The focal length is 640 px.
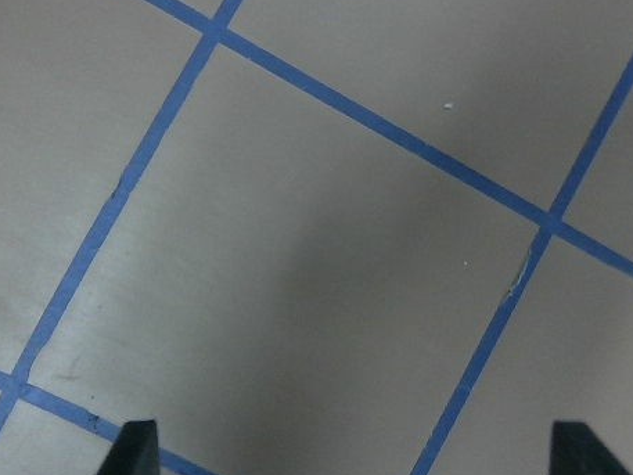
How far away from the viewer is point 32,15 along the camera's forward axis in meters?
0.364

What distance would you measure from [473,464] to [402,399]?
6.3 cm

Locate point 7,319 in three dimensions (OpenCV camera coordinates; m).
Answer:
(-0.180, 0.048, 0.373)

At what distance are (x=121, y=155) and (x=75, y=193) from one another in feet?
0.113

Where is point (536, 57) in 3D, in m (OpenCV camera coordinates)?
(0.139, -0.114, 0.406)

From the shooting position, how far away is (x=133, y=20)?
37.1cm

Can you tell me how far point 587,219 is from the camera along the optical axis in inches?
16.38

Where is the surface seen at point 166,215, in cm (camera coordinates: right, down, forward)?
(-8.9, -1.3, 38.1)

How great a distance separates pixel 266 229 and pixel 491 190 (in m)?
0.143

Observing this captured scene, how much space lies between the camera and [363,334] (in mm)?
400

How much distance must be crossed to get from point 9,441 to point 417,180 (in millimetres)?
289

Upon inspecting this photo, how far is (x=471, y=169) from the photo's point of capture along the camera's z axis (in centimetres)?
40.4

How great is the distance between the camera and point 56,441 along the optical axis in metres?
0.381

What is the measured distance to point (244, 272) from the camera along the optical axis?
0.389 m

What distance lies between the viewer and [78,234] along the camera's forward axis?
0.375 meters

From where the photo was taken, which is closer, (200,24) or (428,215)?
(200,24)

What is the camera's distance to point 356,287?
398 millimetres

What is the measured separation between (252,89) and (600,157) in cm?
22.6
